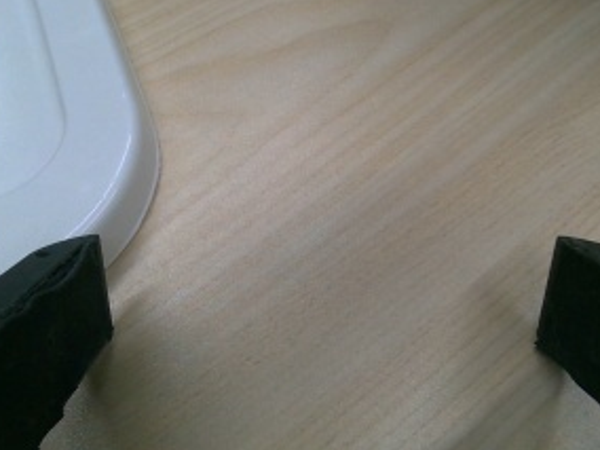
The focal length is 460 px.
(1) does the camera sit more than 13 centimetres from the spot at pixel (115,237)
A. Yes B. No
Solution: B
